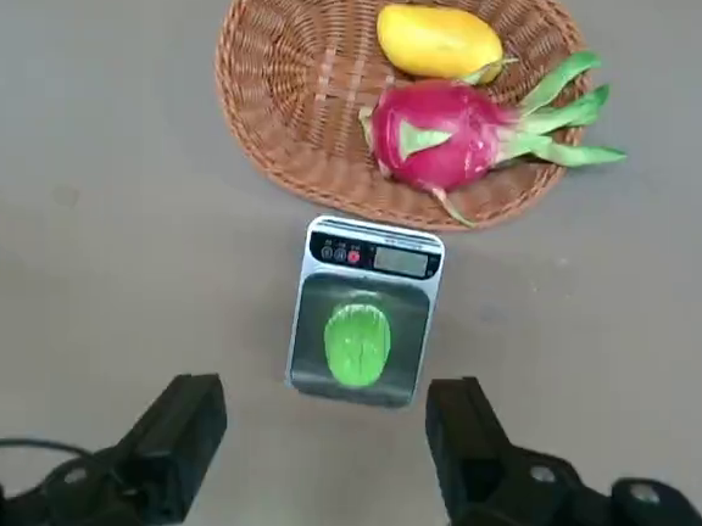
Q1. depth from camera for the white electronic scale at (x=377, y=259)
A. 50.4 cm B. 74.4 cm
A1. A.

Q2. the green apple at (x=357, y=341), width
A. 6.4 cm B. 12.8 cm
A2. A.

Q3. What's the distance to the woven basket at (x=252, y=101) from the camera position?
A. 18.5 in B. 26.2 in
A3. A.

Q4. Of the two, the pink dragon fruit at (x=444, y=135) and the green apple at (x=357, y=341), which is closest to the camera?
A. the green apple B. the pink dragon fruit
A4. B.

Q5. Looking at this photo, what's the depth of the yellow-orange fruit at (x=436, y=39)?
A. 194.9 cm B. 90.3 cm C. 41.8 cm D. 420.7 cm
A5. C.

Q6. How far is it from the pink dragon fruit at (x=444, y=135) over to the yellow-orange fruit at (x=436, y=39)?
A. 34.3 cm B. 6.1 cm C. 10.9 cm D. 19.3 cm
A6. C.

